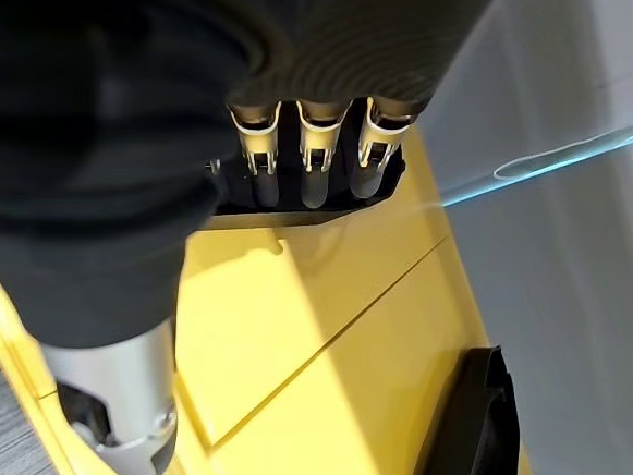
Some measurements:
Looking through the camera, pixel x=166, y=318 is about 0.07 m away.
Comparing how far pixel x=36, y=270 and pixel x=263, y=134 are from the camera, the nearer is pixel x=36, y=270.
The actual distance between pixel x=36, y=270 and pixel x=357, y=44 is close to 0.07 m.
